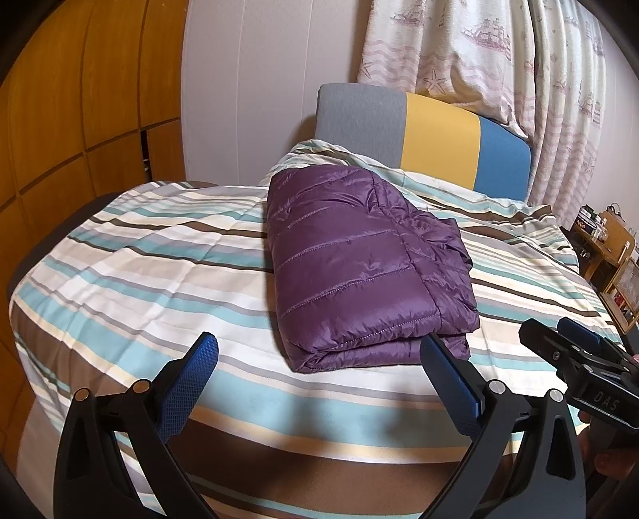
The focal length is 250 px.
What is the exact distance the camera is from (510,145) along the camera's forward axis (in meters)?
0.852

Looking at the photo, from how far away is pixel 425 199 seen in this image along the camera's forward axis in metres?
0.901

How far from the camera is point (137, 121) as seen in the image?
0.864 m

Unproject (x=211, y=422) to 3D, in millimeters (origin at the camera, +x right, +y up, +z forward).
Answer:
(-97, -137, 172)

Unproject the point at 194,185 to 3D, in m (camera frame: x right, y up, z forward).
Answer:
(-0.340, 0.222, 0.579)

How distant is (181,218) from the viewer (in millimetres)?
441

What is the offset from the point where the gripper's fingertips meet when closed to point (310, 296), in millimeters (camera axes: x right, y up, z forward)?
(-9, 7, 103)

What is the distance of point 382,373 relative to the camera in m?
0.232

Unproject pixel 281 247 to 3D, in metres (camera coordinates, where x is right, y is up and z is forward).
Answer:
(-0.048, 0.024, 0.299)

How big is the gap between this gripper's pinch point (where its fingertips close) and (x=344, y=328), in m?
0.082

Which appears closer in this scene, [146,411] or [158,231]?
[146,411]

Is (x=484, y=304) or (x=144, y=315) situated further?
(x=484, y=304)

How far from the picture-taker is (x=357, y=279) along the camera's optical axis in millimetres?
239

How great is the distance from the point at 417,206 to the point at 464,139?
2.019 feet

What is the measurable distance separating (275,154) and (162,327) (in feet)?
4.331

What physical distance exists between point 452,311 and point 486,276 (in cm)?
25.8

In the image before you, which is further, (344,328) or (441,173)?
(441,173)

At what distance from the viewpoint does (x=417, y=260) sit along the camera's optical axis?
26.8 cm

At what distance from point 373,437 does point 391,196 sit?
332 mm

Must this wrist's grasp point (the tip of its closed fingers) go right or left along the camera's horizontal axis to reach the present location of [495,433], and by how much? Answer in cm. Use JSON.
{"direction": "right", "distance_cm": 4.8}

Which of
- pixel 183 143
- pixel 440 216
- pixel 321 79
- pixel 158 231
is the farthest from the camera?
pixel 183 143

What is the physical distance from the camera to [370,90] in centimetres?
86.4

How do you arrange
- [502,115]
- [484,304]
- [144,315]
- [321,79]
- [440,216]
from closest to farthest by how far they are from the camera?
[144,315]
[484,304]
[440,216]
[502,115]
[321,79]

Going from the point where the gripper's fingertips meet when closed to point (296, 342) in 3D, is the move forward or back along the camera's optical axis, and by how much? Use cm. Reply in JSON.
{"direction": "forward", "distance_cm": 8.2}

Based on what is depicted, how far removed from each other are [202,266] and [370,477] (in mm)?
339

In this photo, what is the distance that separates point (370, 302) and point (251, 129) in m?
1.411

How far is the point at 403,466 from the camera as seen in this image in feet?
0.505
